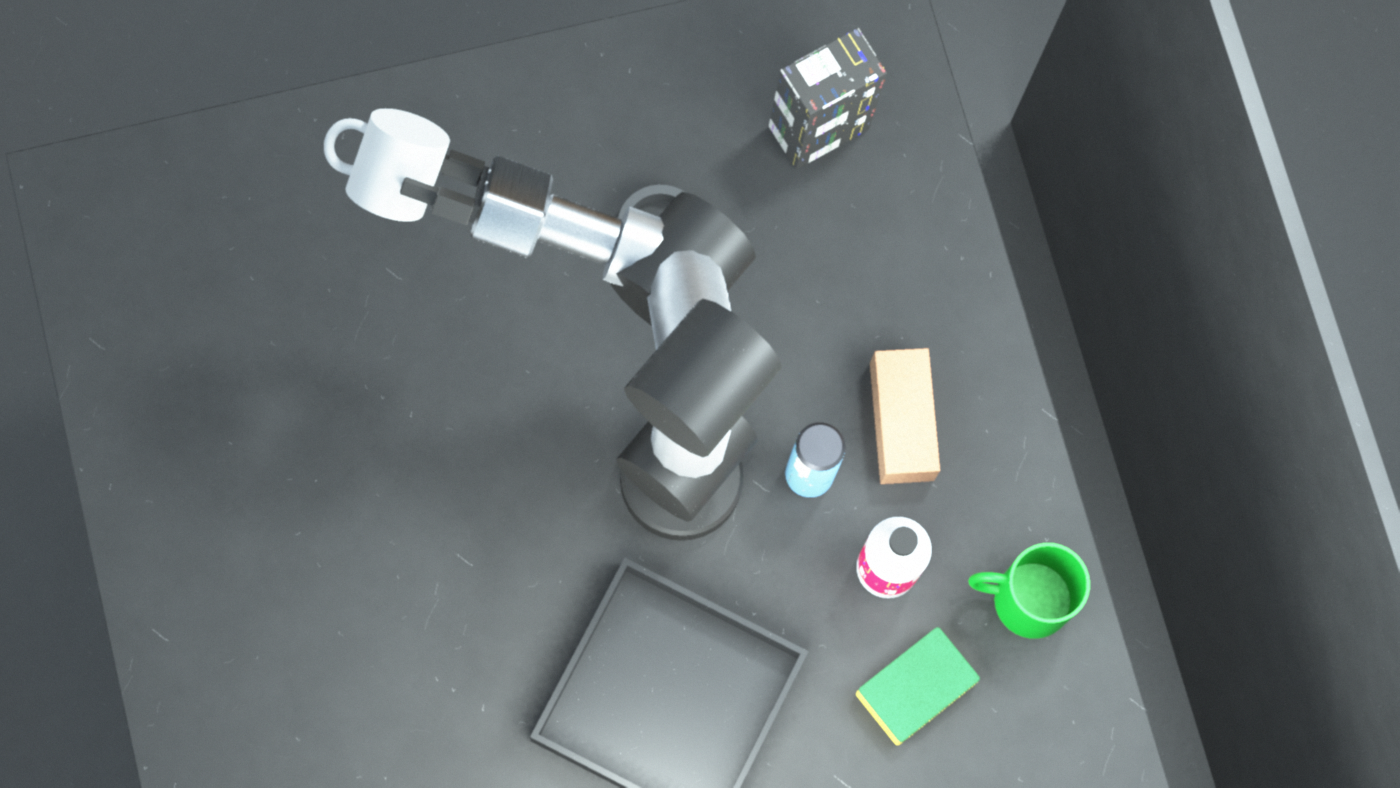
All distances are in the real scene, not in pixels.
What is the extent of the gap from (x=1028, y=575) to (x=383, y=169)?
852mm

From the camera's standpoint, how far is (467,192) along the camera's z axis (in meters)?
3.02

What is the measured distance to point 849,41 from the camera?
2.90m

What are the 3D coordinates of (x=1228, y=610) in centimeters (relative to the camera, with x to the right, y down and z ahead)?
(66.7, 27.3, 339.8)

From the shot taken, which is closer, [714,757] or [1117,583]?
[714,757]

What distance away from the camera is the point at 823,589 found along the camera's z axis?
2925 millimetres

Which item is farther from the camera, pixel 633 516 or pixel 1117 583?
pixel 1117 583

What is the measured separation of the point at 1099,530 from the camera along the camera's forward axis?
12.272 ft

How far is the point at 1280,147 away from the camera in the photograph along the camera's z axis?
3900 mm

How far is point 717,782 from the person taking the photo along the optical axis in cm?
286.3

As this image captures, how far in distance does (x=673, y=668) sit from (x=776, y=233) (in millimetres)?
507

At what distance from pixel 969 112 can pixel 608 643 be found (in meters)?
1.30

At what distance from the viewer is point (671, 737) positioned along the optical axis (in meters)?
2.87

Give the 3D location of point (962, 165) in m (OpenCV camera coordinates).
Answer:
(0.298, -0.260, 3.058)

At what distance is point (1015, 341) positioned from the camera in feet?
9.87

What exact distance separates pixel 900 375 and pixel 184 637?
2.697ft
